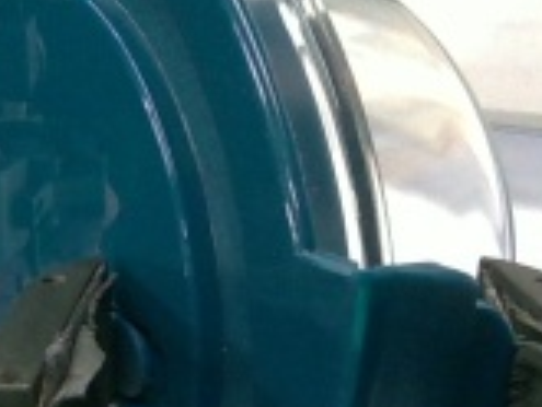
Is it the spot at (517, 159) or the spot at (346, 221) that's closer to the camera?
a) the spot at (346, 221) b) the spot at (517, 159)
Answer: a
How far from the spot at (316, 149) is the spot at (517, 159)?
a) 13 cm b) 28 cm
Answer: b
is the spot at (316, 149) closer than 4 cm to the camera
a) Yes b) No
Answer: b
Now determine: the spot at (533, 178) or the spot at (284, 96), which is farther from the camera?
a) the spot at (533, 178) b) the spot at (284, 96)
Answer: a
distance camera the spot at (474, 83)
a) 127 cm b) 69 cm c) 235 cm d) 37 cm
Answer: d
